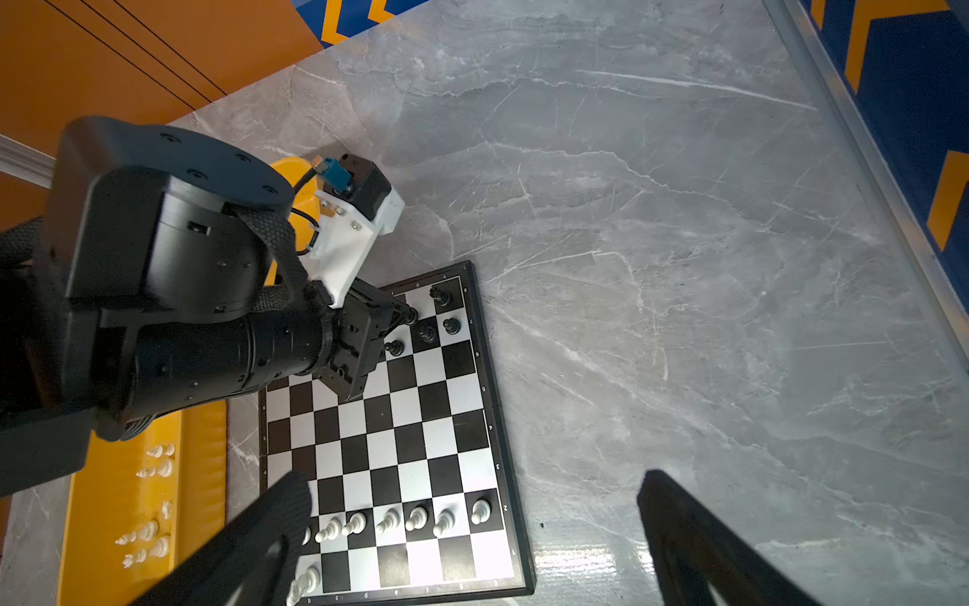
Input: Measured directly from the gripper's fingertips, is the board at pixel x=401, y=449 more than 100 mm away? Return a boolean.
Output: true
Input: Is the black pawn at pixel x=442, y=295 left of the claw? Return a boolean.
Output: true
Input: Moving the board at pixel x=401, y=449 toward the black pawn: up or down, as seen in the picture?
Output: up
